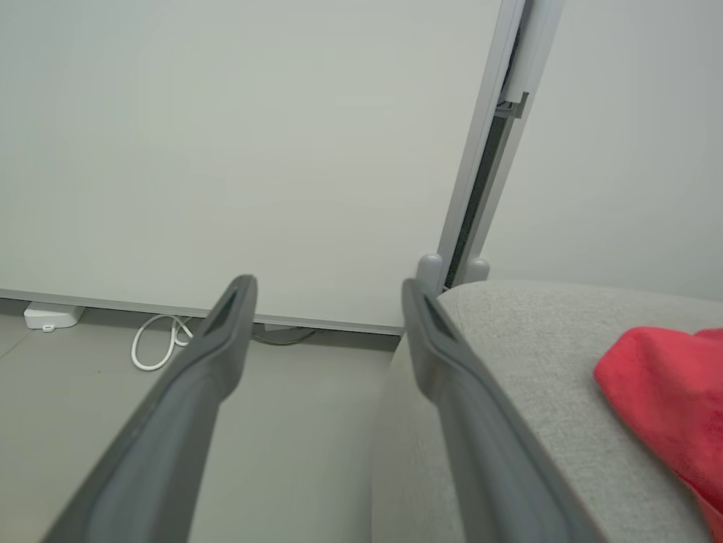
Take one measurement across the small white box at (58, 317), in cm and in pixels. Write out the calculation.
Physical span ~ 10.0 cm
Endpoints: (24, 314), (78, 320)
Span in the image = sqrt((78 - 24)**2 + (320 - 314)**2) = 54 px
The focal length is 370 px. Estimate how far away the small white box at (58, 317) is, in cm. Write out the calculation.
Depth = focal length * physical span / span in the image = 370 * 10.0 / 54 = 68.5 cm
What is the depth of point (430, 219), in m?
0.60
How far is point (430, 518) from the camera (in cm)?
22.1
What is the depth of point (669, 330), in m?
0.22
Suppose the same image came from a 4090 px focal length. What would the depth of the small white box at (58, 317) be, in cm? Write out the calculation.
Depth = focal length * physical span / span in the image = 4090 * 10.0 / 54 = 757.4 cm
